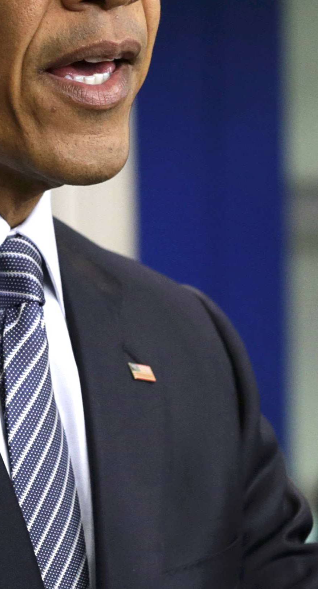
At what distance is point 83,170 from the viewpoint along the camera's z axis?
1.16 meters

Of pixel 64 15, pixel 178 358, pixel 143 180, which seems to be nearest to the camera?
pixel 64 15

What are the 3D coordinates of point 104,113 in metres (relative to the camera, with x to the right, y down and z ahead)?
(-0.04, -0.13, 1.16)

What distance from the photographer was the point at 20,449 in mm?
1155

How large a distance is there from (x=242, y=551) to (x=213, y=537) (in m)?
0.07

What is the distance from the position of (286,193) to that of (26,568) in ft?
17.1

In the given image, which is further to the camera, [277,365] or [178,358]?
[277,365]

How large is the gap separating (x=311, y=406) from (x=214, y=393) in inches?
217

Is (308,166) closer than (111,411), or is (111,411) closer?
(111,411)

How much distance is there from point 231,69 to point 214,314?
4798 mm

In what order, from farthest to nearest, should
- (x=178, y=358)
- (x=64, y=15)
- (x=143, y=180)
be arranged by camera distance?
(x=143, y=180), (x=178, y=358), (x=64, y=15)

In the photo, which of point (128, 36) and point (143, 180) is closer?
point (128, 36)

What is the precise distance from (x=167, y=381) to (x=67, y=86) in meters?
0.30

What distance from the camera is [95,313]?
4.29ft

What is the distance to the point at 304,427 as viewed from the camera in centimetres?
684

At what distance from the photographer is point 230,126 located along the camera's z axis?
20.1 feet

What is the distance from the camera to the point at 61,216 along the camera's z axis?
271cm

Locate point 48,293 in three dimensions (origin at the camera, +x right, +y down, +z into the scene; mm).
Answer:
(-90, -1, 1291)

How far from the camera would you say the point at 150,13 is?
3.91ft

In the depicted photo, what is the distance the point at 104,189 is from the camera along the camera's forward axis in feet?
9.57

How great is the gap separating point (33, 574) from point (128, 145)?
32 centimetres

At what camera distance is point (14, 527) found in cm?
111

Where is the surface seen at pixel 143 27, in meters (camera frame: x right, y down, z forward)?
(-0.01, -0.20, 1.17)
